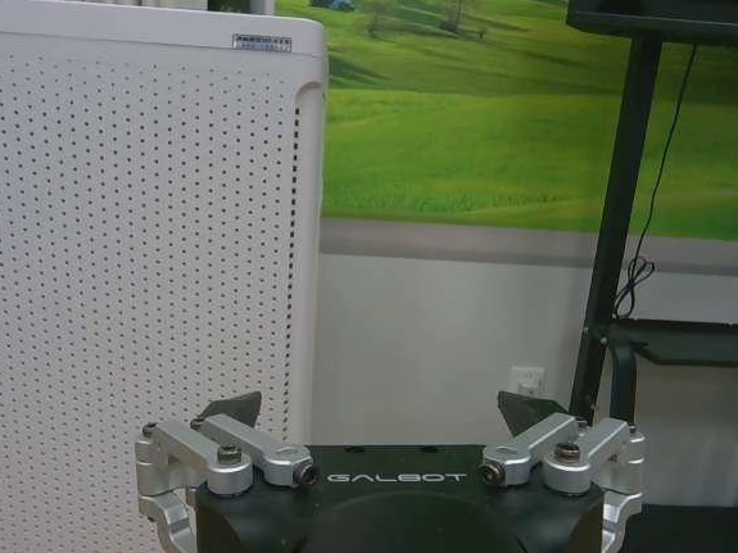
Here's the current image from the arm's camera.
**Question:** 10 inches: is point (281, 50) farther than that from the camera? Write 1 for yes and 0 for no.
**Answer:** 1

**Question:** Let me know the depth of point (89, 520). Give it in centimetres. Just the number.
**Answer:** 72.4

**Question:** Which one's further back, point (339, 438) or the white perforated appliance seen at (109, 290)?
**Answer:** point (339, 438)

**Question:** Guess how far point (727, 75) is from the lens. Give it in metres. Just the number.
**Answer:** 1.136

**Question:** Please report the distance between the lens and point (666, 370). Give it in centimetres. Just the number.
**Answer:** 127.8

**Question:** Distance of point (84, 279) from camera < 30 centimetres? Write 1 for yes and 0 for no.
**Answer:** 0

